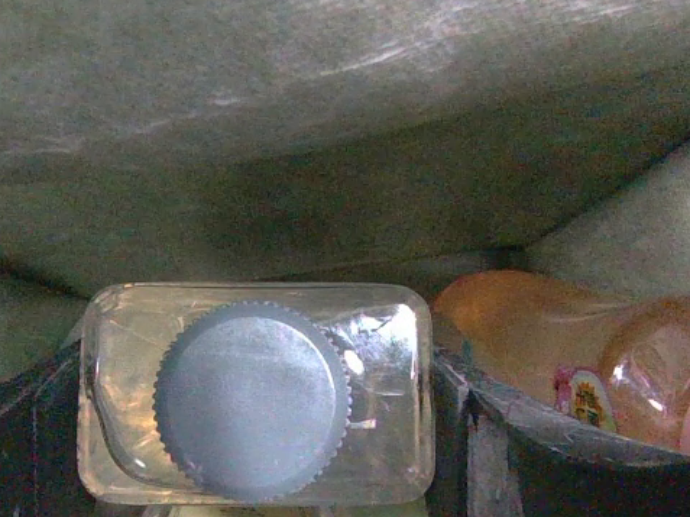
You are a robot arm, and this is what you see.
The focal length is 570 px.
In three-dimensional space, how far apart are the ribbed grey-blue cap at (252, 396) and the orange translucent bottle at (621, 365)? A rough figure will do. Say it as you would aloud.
eight centimetres
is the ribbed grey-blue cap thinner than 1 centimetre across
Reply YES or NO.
NO
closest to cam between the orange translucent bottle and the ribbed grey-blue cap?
the ribbed grey-blue cap
